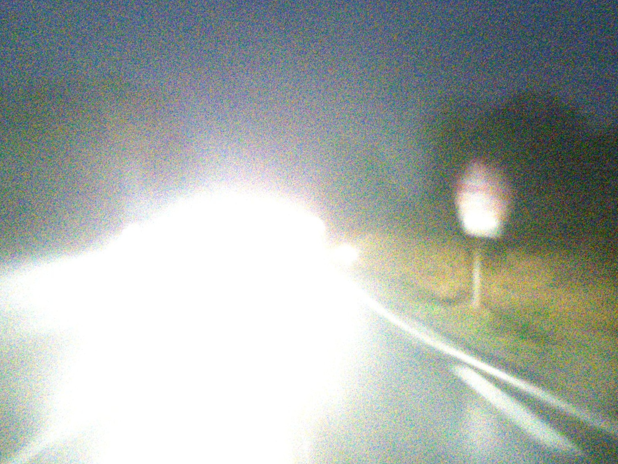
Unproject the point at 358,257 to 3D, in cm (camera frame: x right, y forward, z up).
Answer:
(219, 3032, -110)

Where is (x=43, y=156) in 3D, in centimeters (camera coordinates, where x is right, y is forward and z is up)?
(-1695, 4302, 460)

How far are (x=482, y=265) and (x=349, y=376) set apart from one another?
1482cm

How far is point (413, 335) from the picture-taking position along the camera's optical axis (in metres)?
11.3

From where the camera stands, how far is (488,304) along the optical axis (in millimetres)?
16350

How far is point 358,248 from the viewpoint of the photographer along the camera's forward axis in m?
30.4

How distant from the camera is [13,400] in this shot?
6.23 meters

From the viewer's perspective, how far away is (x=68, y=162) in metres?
43.9

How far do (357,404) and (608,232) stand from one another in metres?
12.8

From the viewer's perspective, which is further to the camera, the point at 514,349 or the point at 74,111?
the point at 74,111

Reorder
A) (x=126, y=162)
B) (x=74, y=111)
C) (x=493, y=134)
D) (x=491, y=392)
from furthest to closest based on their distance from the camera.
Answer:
1. (x=493, y=134)
2. (x=74, y=111)
3. (x=126, y=162)
4. (x=491, y=392)

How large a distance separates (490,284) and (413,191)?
4723mm

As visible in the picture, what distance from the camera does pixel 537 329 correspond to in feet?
39.9

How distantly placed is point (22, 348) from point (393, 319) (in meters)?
6.59

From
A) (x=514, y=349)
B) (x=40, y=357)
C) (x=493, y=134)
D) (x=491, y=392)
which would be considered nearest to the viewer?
(x=491, y=392)

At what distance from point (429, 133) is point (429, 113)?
395mm

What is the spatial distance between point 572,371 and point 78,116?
47.1 m

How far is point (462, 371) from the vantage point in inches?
310

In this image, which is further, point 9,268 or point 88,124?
point 88,124

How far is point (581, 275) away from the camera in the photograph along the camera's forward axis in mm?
15648

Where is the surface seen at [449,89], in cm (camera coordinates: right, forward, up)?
(282, 1370, 272)

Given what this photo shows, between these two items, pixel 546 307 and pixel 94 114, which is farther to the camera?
pixel 94 114

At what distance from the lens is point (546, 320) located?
12.9 metres
